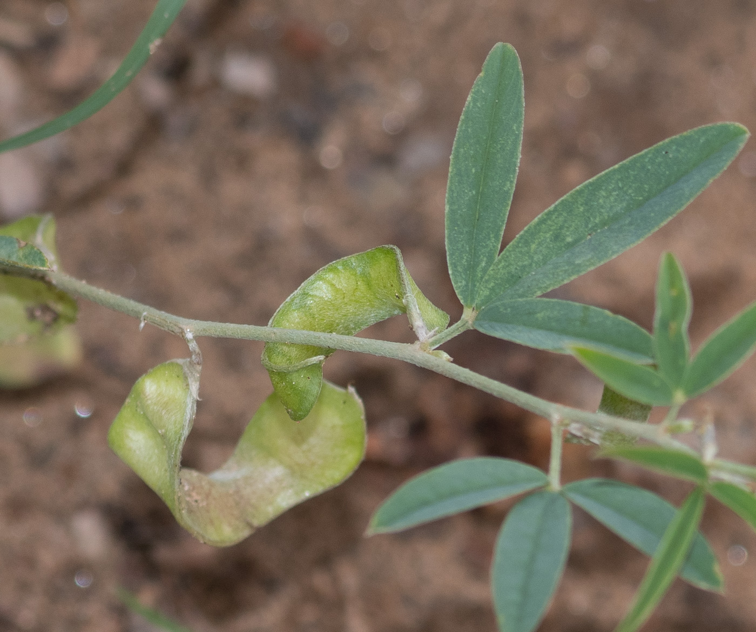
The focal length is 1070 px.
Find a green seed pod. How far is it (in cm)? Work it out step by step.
Position in the image: (252, 464)
Endpoints: (109, 443), (359, 462)
Apparent size = sqrt((359 - 109)^2 + (462 - 443)^2) = 251 px
True size ≈ 2.1 cm
Depth = focal length * true size / apparent size = 1070 * 2.1 / 251 = 9.0 cm
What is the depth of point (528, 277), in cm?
8.1
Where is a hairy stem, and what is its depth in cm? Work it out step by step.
Position in the image: (379, 350)
Endpoints: (13, 271), (754, 471)
Apparent size = sqrt((754 - 13)^2 + (471 - 271)^2) = 768 px
True size ≈ 5.6 cm
Depth = focal length * true size / apparent size = 1070 * 5.6 / 768 = 7.8 cm
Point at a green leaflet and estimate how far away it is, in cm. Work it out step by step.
Position in the image: (611, 211)
Endpoints: (474, 302), (744, 128)
Apparent size = sqrt((744 - 474)^2 + (302 - 128)^2) = 321 px
True size ≈ 2.4 cm
Depth = focal length * true size / apparent size = 1070 * 2.4 / 321 = 8.0 cm
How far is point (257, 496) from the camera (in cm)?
9.0
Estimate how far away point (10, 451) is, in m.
0.125
